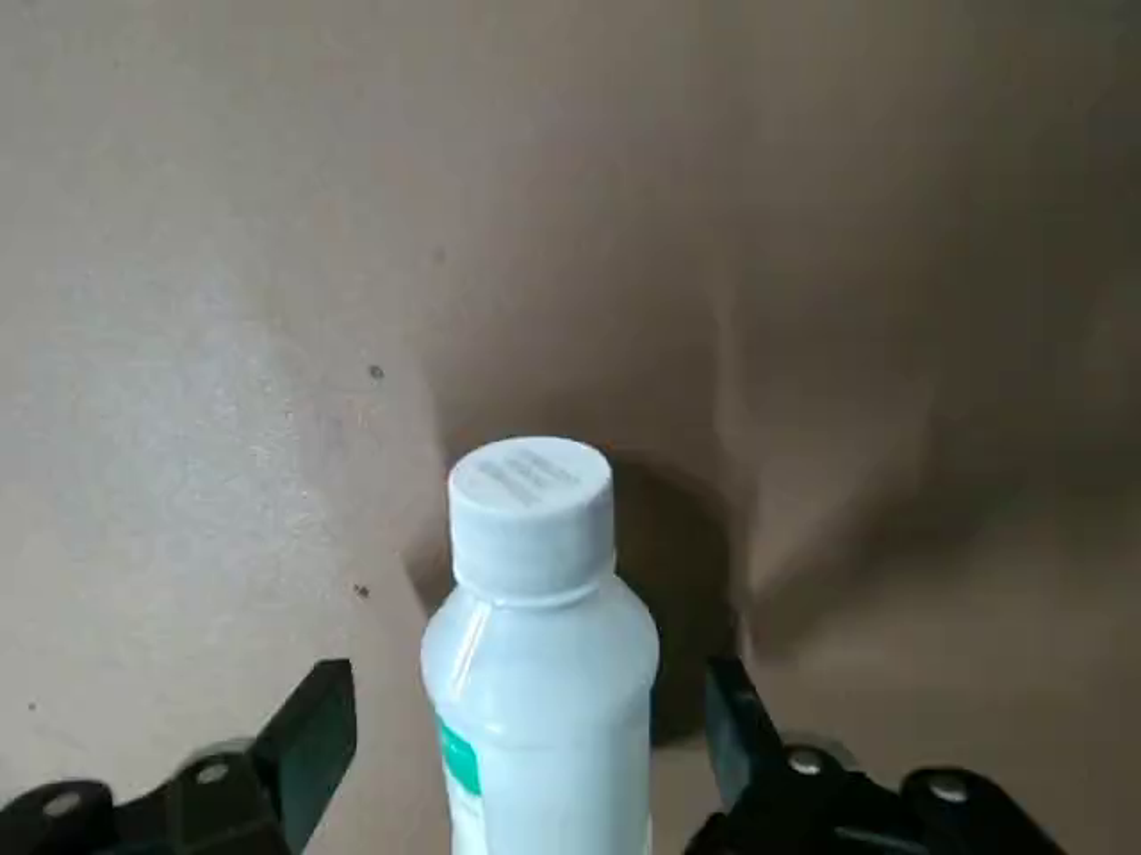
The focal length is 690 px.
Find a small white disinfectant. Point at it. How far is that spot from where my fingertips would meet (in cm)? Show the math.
Where the fingertips would meet: at (534, 672), depth ~ 15.6 cm
Small white disinfectant: at (537, 608), depth ~ 11.5 cm
Ahead = object depth - fingertip depth = 11.5 - 15.6 = -4.1 cm
Right of the fingertips ~ 0.3 cm
Down from the fingertips ~ -2.5 cm
Total distance = sqrt(ahead**2 + right**2 + down**2) = sqrt((-4.1)**2 + 0.3**2 + (-2.5)**2) = 4.8 cm
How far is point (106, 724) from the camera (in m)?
0.19
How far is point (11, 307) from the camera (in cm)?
14.1
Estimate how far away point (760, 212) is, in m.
0.12
